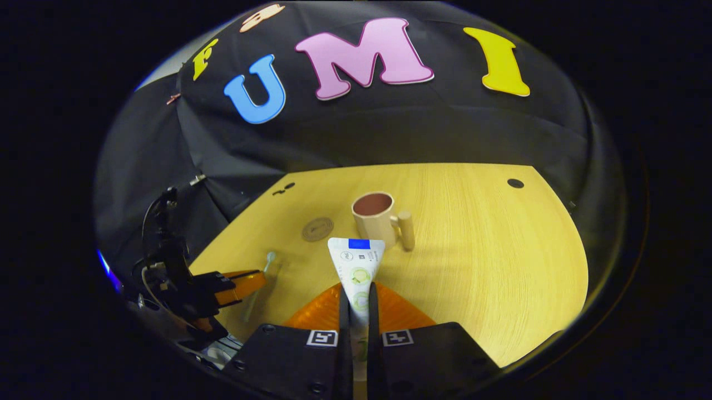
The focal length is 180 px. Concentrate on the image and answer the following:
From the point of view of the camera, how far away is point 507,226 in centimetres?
27.1

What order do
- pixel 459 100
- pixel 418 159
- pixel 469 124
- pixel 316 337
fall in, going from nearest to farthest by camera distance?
pixel 316 337 < pixel 459 100 < pixel 469 124 < pixel 418 159

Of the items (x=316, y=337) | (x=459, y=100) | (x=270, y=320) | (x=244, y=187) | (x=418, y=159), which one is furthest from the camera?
(x=244, y=187)

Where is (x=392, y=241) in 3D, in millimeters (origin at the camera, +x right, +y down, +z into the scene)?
(65, 77, 323)

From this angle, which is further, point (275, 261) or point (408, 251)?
point (275, 261)

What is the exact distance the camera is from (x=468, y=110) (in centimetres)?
36.8

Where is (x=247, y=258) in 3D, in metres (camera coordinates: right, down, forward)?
(-0.306, 0.167, 0.407)

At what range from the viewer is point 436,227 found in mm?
340

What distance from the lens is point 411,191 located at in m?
0.466

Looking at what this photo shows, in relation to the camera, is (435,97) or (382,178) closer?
(435,97)

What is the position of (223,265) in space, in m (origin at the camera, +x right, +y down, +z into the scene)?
(-0.406, 0.210, 0.398)

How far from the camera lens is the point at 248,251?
0.428m

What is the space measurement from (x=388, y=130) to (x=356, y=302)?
0.545 metres

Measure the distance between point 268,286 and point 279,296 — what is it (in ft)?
0.152

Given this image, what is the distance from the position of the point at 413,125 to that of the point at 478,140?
21.9 centimetres

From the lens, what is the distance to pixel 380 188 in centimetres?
52.3

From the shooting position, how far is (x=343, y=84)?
41.7 cm

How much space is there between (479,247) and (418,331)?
0.280m

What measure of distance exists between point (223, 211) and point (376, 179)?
943 millimetres

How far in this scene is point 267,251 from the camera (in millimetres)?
413

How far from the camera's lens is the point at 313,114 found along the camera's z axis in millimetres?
527

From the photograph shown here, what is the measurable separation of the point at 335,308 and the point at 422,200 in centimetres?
38.4

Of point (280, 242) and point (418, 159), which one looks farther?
point (418, 159)
